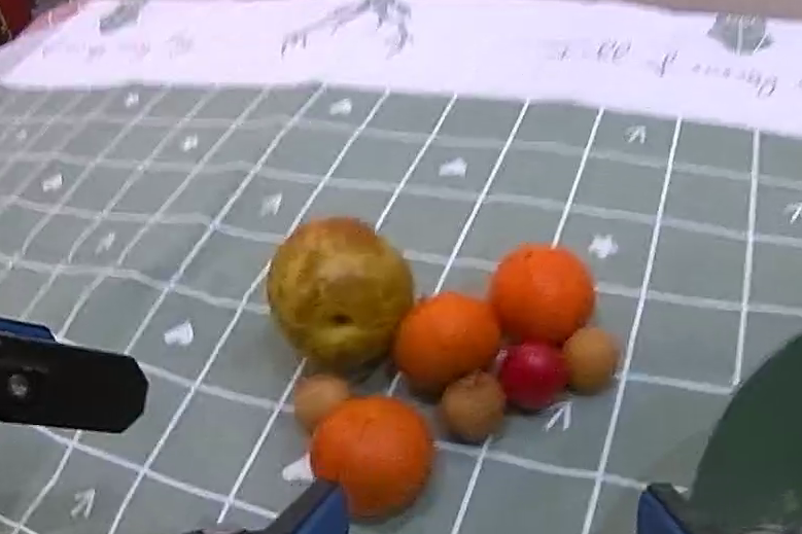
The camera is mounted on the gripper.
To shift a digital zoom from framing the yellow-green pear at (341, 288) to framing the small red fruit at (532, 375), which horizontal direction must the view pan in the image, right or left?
Right
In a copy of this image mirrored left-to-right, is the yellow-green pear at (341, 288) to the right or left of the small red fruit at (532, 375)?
Right
